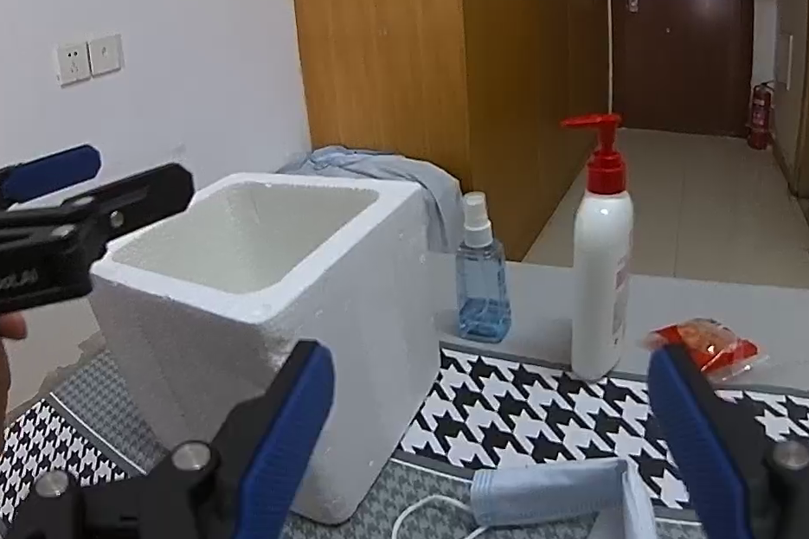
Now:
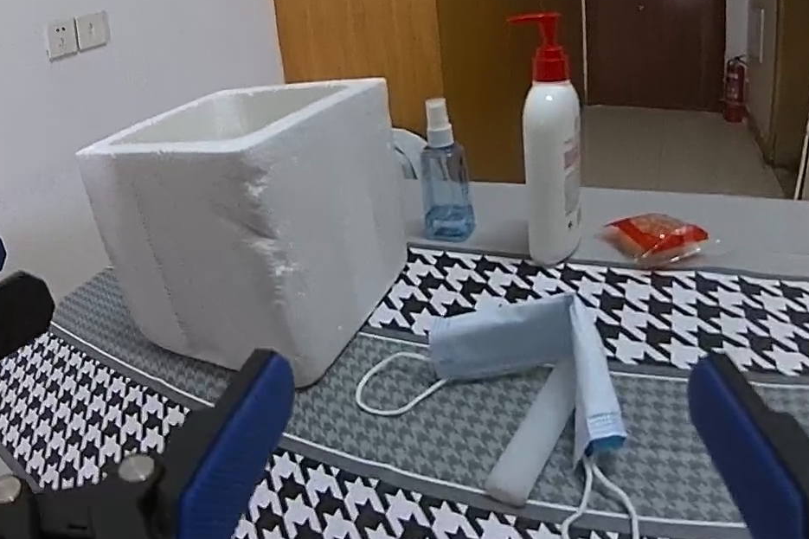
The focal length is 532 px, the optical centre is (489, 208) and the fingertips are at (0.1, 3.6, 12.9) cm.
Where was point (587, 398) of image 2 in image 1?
out of view
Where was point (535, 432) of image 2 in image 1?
out of view
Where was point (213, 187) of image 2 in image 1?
[229, 349]
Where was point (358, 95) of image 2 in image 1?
[390, 216]
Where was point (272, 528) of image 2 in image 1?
out of view
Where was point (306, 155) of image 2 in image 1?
[332, 307]
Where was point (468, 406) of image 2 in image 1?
out of view
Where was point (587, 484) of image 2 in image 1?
out of view
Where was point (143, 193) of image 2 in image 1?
[149, 329]
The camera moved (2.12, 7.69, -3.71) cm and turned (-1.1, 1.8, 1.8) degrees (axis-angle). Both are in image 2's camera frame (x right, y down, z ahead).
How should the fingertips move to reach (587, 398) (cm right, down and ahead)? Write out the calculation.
In image 1: out of view, so can't triangulate
Estimated depth: about 24.3 cm
Right of the camera: about 4.7 cm
Down from the camera: about 9.2 cm
Offset = (right, down, depth) - fingertips = (4.7, 9.2, 24.3) - (0.1, 3.6, 12.9) = (4.6, 5.6, 11.4) cm
Would closing now pinch that exact spot? no
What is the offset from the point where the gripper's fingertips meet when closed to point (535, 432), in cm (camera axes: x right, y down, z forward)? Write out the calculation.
In image 1: out of view, so can't triangulate
Estimated depth: about 26.0 cm
Right of the camera: about 2.4 cm
Down from the camera: about 11.7 cm
Offset = (right, down, depth) - fingertips = (2.4, 11.7, 26.0) - (0.1, 3.6, 12.9) = (2.3, 8.1, 13.1) cm
Would closing now pinch that exact spot? no
